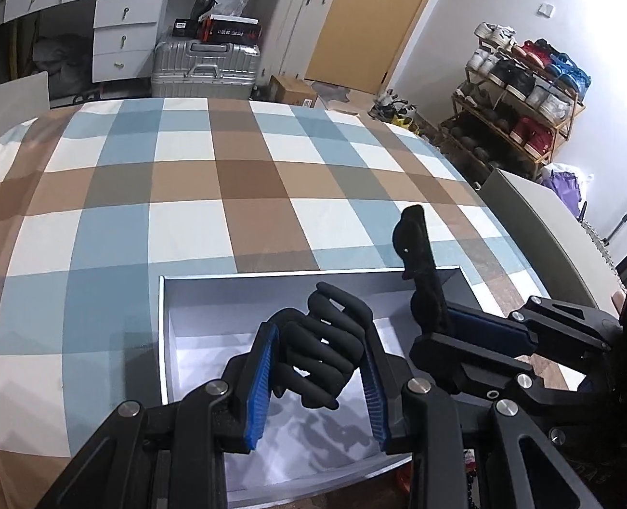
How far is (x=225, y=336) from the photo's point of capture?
0.17 m

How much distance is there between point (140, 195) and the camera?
0.724 ft

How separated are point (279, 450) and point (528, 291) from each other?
0.36m

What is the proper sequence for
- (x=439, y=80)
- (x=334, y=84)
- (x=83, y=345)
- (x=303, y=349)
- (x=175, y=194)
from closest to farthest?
(x=303, y=349) → (x=83, y=345) → (x=175, y=194) → (x=439, y=80) → (x=334, y=84)

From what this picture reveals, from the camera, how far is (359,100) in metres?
1.94

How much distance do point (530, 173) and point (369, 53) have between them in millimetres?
1509

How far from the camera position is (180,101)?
347 mm

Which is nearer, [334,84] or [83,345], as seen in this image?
[83,345]

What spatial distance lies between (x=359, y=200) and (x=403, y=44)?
2319mm

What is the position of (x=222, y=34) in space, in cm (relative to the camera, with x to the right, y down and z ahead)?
(-38.4, -92.4, 95.2)

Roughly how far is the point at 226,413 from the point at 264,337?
1.38 inches

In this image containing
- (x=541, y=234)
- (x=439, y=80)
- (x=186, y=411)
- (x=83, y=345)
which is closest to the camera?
(x=186, y=411)

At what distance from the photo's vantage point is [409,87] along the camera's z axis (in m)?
2.02

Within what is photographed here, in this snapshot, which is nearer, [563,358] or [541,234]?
[563,358]

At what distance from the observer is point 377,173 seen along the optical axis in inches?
14.31

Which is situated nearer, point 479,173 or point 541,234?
point 541,234

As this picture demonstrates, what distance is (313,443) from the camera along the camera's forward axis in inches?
5.63

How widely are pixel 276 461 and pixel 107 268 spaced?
164 mm

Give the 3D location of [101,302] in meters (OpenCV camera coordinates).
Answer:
(-0.138, 0.030, 0.155)

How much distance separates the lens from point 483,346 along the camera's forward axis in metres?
0.12

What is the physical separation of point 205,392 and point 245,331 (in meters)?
0.10

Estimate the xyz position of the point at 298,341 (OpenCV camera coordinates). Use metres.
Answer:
(-0.005, 0.031, 0.103)

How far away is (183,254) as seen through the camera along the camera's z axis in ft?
0.66
